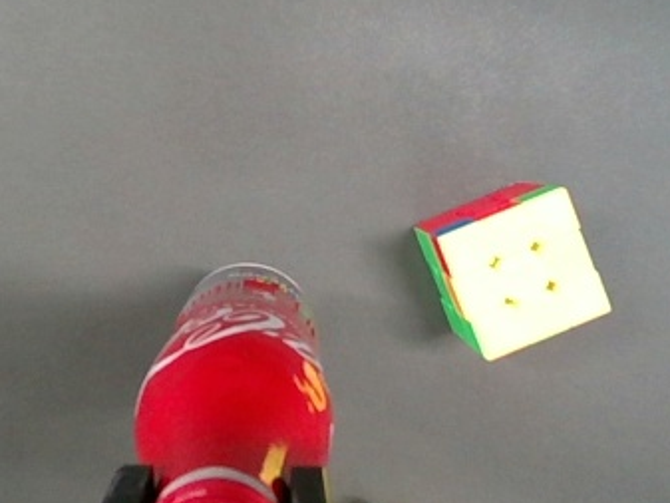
Out of the spot at (66, 187) and the spot at (179, 342), closest to the camera is the spot at (179, 342).
The spot at (231, 229) sits three hundred sixty-five millimetres from the camera.
Taking depth into account, the spot at (179, 342) and the spot at (66, 187) are one hundred seventy-four millimetres apart.
In the real scene, the spot at (669, 48) and the spot at (231, 229) are separated by two hundred twenty-three millimetres, point to point.
Looking through the camera, the spot at (370, 249) is about three hundred seventy-three millimetres away.
The spot at (146, 134) is at a depth of three hundred fifty-five millimetres.
The 3D distance between the spot at (370, 249) and the spot at (523, 8) comes to one hundred thirty-three millimetres.
The scene depth at the spot at (523, 8) is three hundred sixty-six millimetres.
